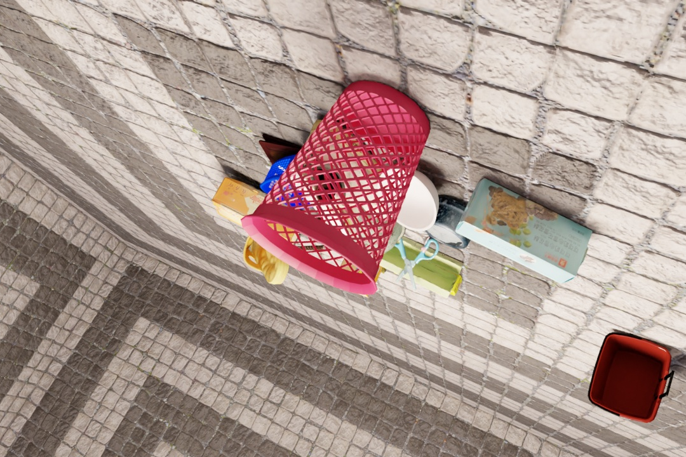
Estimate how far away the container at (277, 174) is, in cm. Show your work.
Edges: (281, 157), (299, 207)
Physical size ≈ 9.5 cm
Apparent size = √((299 − 281)² + (207 − 157)²) = 53 px
Focal length ≈ 580 px
Depth = focal length × physical size / apparent size = 580 × 9.5 / 53 = 104.0 cm
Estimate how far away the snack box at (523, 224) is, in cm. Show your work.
Edges: (467, 204), (583, 260)
Physical size ≈ 18.0 cm
Apparent size = √((583 − 467)² + (260 − 204)²) = 129 px
Depth = focal length × physical size / apparent size = 580 × 18.0 / 129 = 80.9 cm
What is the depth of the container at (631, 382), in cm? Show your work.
Edges: (644, 338), (619, 416)
Physical size ≈ 14.9 cm
Apparent size = √((644 − 619)² + (416 − 338)²) = 82 px
Depth = focal length × physical size / apparent size = 580 × 14.9 / 82 = 105.4 cm
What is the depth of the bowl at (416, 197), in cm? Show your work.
Edges: (428, 178), (409, 229)
Physical size ≈ 8.5 cm
Apparent size = √((428 − 409)² + (229 − 178)²) = 54 px
Depth = focal length × physical size / apparent size = 580 × 8.5 / 54 = 91.3 cm
